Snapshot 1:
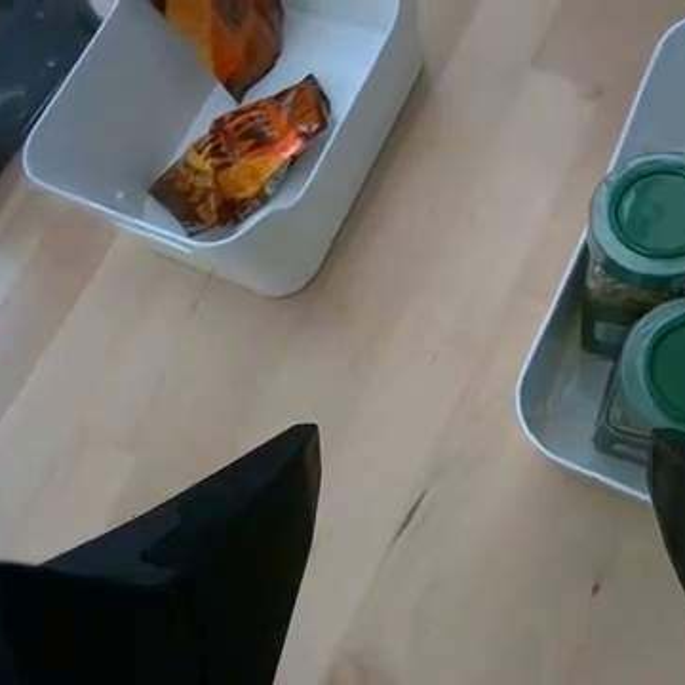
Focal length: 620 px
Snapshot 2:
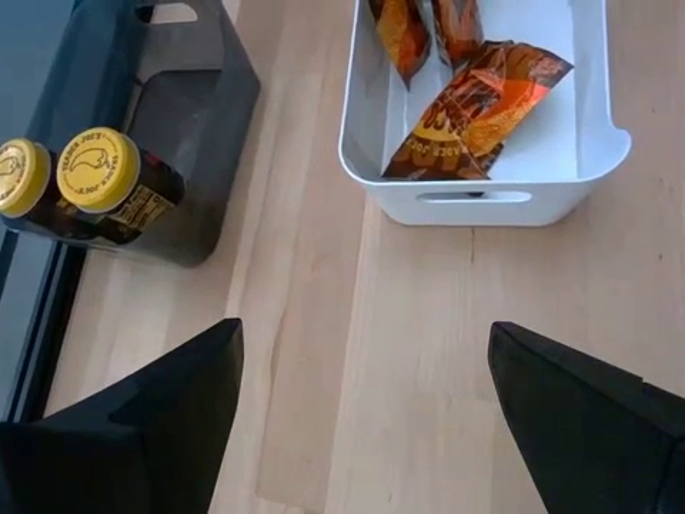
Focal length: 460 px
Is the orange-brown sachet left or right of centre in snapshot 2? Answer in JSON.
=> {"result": "right"}
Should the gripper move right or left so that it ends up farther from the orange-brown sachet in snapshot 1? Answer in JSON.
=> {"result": "right"}
